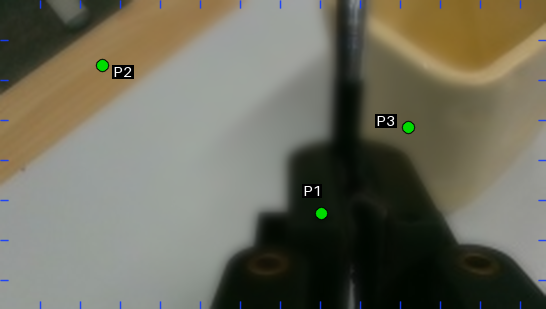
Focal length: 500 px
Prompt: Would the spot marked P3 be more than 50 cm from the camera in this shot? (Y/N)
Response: N

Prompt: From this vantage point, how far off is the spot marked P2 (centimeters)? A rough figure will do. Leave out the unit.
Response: 38

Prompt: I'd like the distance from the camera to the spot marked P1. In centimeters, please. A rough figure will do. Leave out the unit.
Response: 8

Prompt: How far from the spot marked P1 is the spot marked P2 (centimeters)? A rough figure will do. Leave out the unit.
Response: 34

